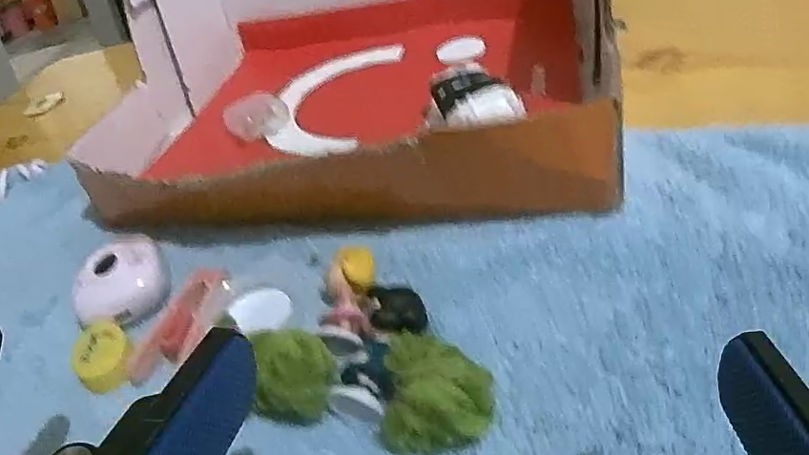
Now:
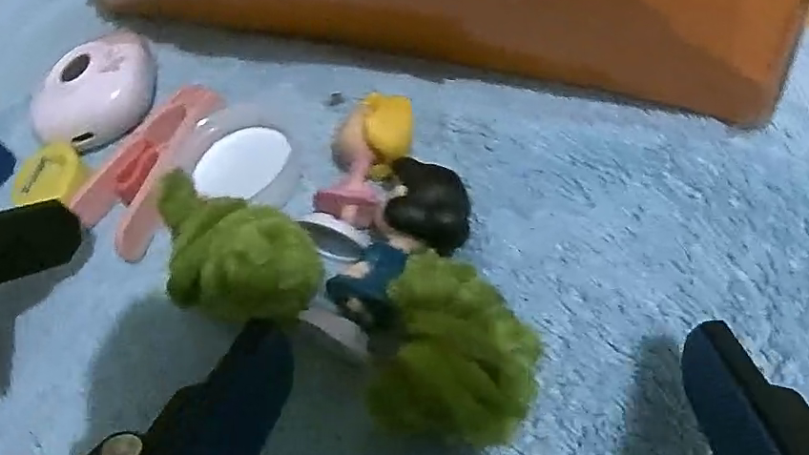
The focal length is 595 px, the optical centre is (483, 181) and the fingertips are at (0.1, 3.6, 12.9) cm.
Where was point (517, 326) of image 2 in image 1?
[474, 365]
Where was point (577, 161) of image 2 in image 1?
[491, 263]
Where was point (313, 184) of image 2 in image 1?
[314, 317]
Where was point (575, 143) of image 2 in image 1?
[487, 252]
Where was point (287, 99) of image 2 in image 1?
[278, 266]
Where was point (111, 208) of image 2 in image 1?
[158, 363]
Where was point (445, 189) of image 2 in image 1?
[406, 298]
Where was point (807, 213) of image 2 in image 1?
[660, 255]
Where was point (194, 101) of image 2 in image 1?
[210, 277]
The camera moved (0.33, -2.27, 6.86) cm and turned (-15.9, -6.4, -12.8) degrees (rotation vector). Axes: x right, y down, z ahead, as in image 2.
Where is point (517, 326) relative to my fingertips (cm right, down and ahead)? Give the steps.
In image 1: (474, 365)
Lens distortion: small
Without the rotation = (474, 365) rotated by (15.9, 6.4, 12.8) degrees = (519, 197)
Shift in y = 197 - 326 = -129 px
Pixels from centre = 197 - 181 = 16 px
Depth = (focal length * move down - pixels from centre * move ahead) / shift = (595 * (-2.27) - 16 * 6.86) / (-129) = (-1350.65 - 109.76) / (-129) = -1460.41 / (-129) = 11.3 cm
Right of the camera = (x - centre x) * depth / focal length = (517 - 483) * 11.3 / 595 = 0.6 cm
Down from the camera = (y - centre y) * depth / focal length = (326 - 181) * 11.3 / 595 = 2.8 cm
Offset = (right, down, depth) - fingertips = (0.6, 2.8, 11.3) - (0.1, 3.6, 12.9) = (0.5, -0.8, -1.6) cm
Would closing now pinch that exact spot? maybe
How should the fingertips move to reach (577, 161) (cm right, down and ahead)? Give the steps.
In image 1: (491, 263)
Lens distortion: small
Without the rotation = (491, 263) rotated by (15.9, 6.4, 12.8) degrees = (558, 105)
Shift in y = 105 - 161 = -56 px
Pixels from centre = 105 - 181 = -76 px
Depth = (focal length * move down - pixels from centre * move ahead) / shift = (595 * (-2.27) - (-76) * 6.86) / (-56) = (-1350.65 - (-521.36)) / (-56) = -829.29 / (-56) = 14.8 cm
Right of the camera = (x - centre x) * depth / focal length = (577 - 483) * 14.8 / 595 = 2.3 cm
Down from the camera = (y - centre y) * depth / focal length = (161 - 181) * 14.8 / 595 = -0.5 cm
Offset = (right, down, depth) - fingertips = (2.3, -0.5, 14.8) - (0.1, 3.6, 12.9) = (2.2, -4.1, 1.9) cm
Would closing now pinch that exact spot? no
